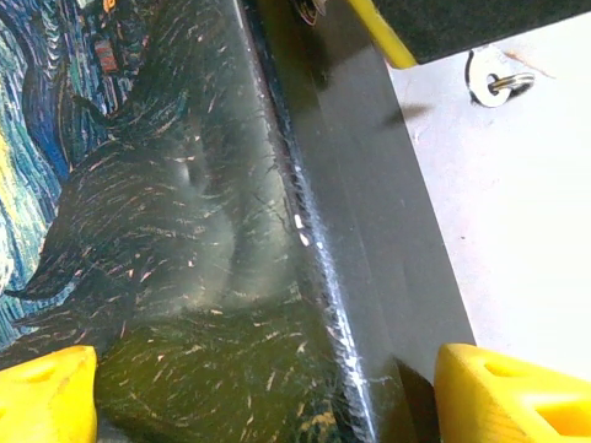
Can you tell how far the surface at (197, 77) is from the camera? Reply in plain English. Looks like 0.088 metres.
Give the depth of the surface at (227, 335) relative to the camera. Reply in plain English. Roughly 0.089 metres.
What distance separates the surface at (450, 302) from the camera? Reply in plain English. About 0.135 metres.
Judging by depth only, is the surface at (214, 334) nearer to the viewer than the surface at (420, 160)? yes
